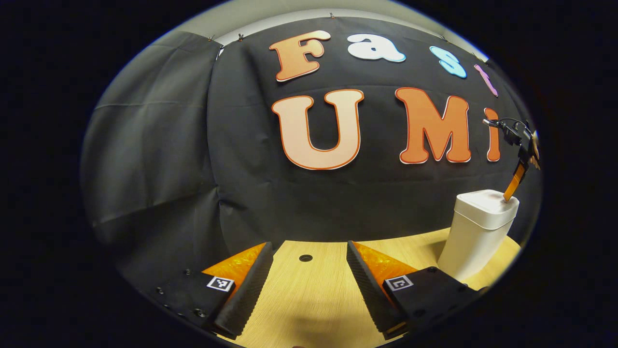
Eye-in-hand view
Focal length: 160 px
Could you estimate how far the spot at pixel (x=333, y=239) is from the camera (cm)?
About 59.0 cm.

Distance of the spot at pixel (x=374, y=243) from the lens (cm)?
About 54.7 cm.

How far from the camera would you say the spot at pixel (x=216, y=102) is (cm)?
About 52.8 cm.

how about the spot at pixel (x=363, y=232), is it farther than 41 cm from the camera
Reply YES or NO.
YES.

